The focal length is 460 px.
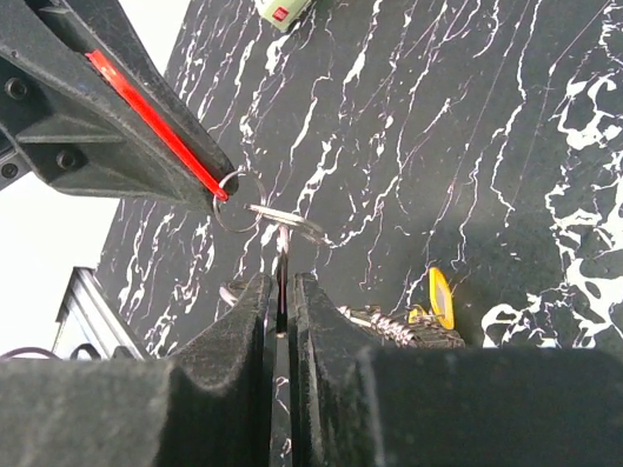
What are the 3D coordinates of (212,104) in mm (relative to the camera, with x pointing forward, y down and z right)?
(537, -152, -116)

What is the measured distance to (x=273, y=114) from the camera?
448 mm

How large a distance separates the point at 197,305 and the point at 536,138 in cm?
34.3

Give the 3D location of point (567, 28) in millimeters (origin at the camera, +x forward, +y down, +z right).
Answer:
(268, -119, 148)

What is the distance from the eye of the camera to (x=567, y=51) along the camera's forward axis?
26.5 cm

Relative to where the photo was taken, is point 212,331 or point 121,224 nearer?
point 212,331

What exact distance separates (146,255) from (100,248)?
15.7cm

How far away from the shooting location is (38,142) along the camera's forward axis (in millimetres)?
160

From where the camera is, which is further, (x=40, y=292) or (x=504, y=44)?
(x=40, y=292)

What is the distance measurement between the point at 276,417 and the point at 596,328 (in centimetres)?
23.5

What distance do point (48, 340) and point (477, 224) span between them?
0.72 meters

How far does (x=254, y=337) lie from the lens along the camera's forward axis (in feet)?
0.30

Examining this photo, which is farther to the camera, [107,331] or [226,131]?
[107,331]

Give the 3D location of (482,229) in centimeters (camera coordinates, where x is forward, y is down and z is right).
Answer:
(27.9, -0.2, 10.1)

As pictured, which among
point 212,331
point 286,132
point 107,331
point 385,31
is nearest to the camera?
point 212,331

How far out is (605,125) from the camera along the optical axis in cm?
24.4

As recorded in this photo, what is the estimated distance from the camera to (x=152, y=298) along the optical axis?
0.54 metres

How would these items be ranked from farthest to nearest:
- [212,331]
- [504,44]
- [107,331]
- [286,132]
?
[107,331]
[286,132]
[504,44]
[212,331]

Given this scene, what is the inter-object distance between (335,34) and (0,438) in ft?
1.40

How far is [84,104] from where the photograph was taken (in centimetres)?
13.0

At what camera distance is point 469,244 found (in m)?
0.28

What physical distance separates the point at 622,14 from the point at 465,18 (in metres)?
0.10

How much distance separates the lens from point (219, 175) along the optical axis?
13.5 cm
